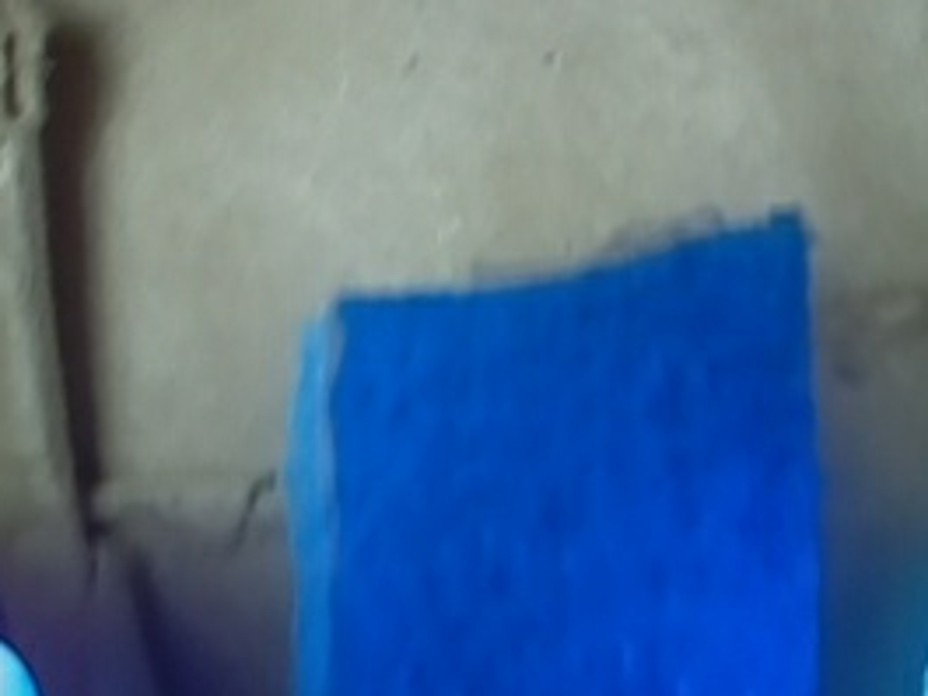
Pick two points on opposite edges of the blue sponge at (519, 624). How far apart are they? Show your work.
True size ≈ 2.9 cm
Endpoints: (295, 624), (821, 624)
Size in pixels = 821 - 295 = 526 px
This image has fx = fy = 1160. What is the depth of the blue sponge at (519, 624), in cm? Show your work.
Distance from the camera = focal length · true size / size in pixels = 1160 · 2.9 / 526 = 6.4 cm
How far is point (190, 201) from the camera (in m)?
0.090
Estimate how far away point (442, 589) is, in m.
0.061
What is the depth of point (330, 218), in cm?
8.8
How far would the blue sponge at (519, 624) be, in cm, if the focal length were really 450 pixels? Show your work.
Distance from the camera = focal length · true size / size in pixels = 450 · 2.9 / 526 = 2.5 cm
